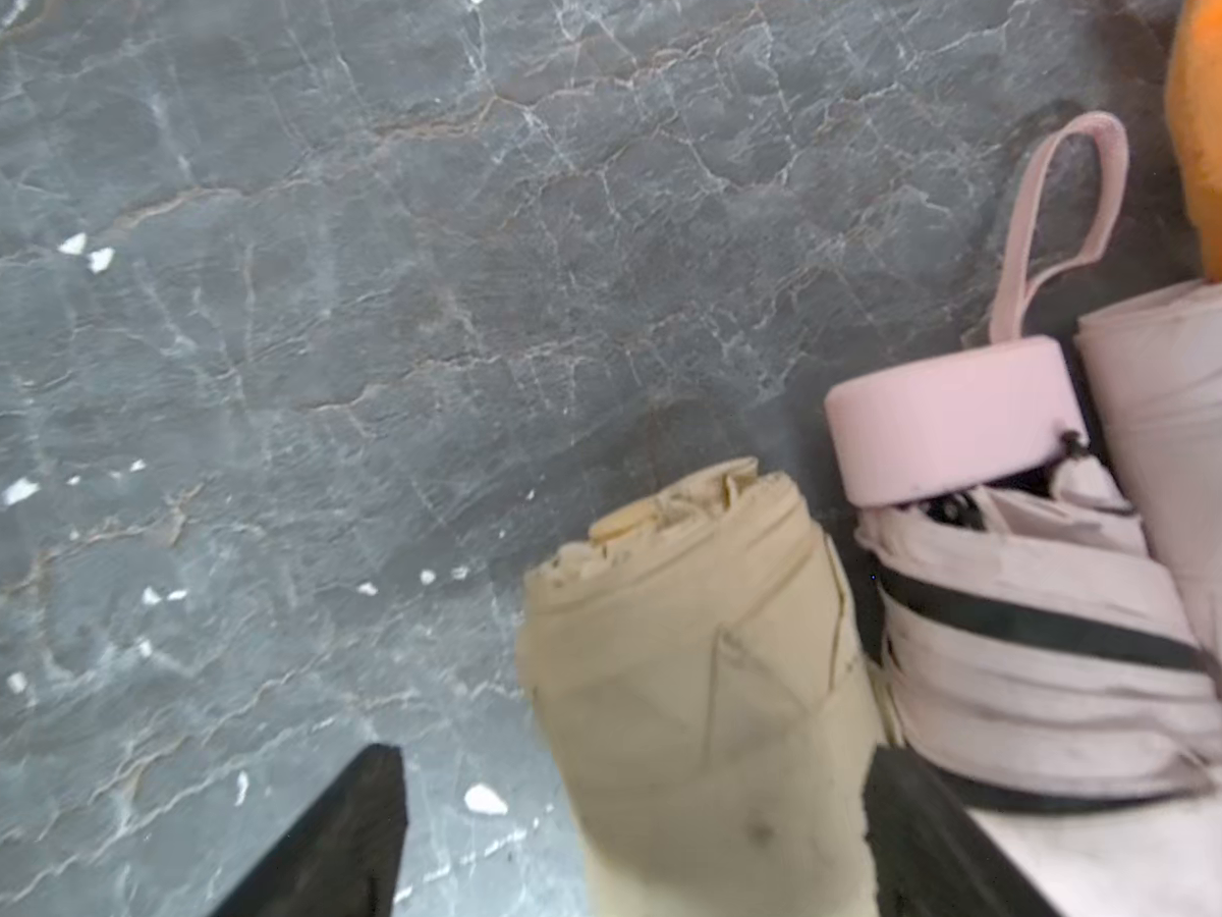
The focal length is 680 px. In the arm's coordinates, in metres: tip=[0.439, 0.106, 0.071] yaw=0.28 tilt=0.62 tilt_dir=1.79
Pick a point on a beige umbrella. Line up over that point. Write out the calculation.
Beige umbrella: at (708, 726)
Where the gripper would land: (676, 755)
Error right in the picture ≈ 0.004 m
Error up in the picture ≈ 0.004 m
Picture right, in the arm's axes = (cos(yaw), sin(yaw)) = (cos(0.28), sin(0.28)) = (0.961, 0.276)
Picture up, in the arm's axes = (-sin(yaw), cos(yaw)) = (-0.276, 0.961)
Move = error right · picture right + error up · picture up = 0.004 · (0.961, 0.276) + 0.004 · (-0.276, 0.961) = (0.003, 0.005) m
Goal = tip + move = (0.439, 0.106) + (0.003, 0.005) = (0.442, 0.111) m
Length of the move = √(0.003² + 0.005²) = 0.006 m
Already lined up (within 0.02 m)? 0.006 < 0.02, so yes
